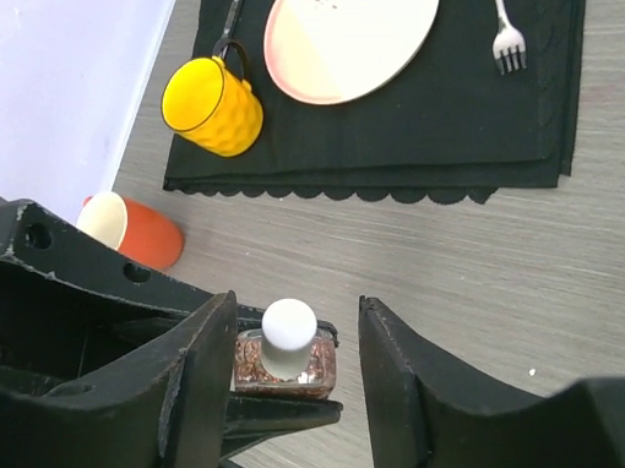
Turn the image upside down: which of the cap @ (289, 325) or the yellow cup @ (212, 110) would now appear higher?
The cap.
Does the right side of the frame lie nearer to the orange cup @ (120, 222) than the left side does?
No.
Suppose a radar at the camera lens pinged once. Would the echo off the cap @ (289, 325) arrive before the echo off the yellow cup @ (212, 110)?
Yes.
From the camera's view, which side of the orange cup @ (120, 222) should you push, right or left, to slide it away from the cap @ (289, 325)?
Right.
